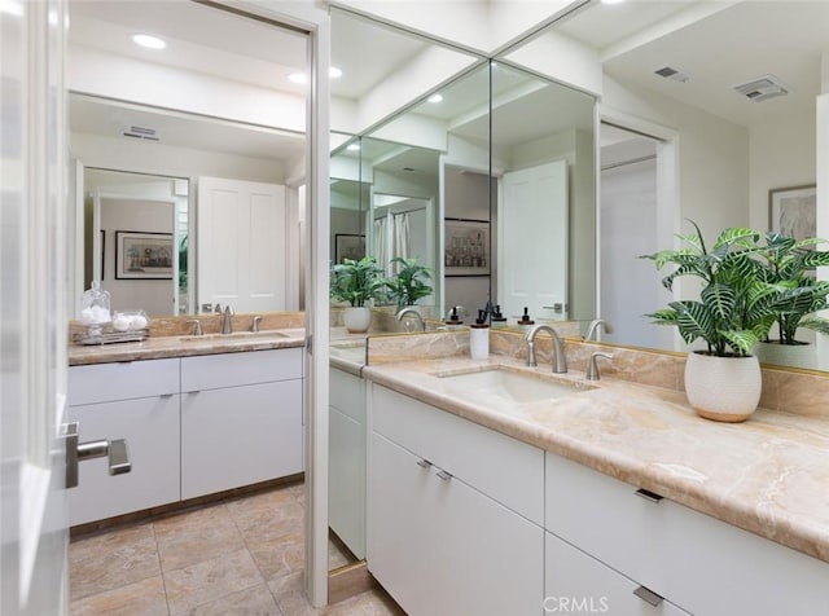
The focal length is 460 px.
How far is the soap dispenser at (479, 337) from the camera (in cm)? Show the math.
Opposite edges: (479, 309), (479, 360)
Physical size ≈ 22.0 cm
Apparent size = 360 - 309 = 51 px
Distance = focal length * physical size / apparent size = 460 * 22.0 / 51 = 198.4 cm
